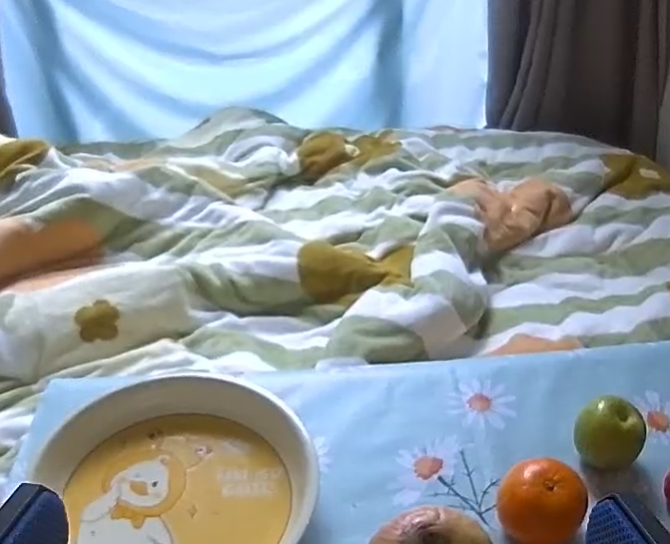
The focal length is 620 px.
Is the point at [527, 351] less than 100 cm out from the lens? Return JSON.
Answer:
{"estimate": true}
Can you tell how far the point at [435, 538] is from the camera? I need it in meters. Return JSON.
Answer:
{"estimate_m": 0.294}
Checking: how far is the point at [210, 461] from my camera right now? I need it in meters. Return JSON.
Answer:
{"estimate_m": 0.409}
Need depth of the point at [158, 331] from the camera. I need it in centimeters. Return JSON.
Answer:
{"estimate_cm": 82.5}
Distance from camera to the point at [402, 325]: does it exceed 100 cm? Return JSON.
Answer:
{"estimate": false}
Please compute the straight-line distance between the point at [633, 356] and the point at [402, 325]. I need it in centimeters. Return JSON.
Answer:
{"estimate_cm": 28.6}
